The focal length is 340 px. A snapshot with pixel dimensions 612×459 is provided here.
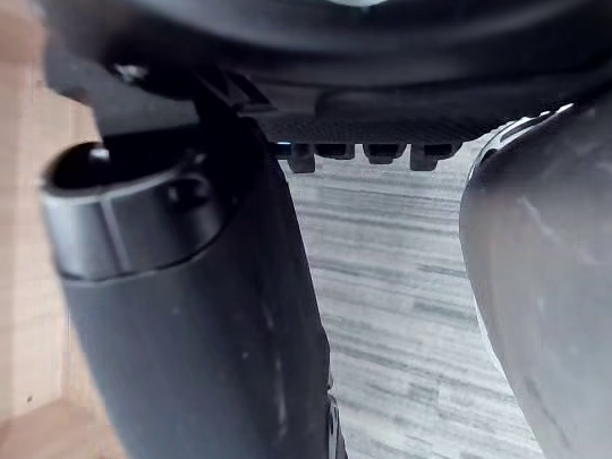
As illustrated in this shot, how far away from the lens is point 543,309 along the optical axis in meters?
0.058

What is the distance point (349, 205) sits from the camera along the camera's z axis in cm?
64.6

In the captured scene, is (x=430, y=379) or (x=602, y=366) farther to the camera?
(x=430, y=379)

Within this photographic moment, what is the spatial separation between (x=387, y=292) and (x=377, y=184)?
20.1cm

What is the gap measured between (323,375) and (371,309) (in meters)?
0.602

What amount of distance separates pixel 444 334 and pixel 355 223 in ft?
0.827

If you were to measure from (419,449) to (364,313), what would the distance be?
0.271m

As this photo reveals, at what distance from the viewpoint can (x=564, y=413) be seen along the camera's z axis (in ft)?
0.194

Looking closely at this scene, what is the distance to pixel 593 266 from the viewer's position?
70mm

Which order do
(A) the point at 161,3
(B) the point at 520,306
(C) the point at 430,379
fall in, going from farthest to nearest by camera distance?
(C) the point at 430,379
(B) the point at 520,306
(A) the point at 161,3

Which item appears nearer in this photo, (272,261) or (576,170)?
(272,261)

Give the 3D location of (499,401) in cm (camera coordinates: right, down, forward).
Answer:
(32.5, 29.0, 55.3)

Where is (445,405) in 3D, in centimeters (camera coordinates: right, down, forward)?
(25.1, 31.5, 59.6)

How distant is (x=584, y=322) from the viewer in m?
0.072

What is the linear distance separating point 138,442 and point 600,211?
0.104 metres

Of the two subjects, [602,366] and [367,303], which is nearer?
[602,366]

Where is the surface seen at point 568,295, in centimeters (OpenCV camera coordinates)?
(5.3, 1.3, 6.5)

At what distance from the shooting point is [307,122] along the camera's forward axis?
0.229ft

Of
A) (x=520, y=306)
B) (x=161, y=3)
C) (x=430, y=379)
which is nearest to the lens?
(x=161, y=3)

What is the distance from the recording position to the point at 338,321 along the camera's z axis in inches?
26.43

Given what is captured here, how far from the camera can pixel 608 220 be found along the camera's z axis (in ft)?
0.221

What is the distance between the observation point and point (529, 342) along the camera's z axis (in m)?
0.062

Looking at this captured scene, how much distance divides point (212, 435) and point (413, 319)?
59.2cm
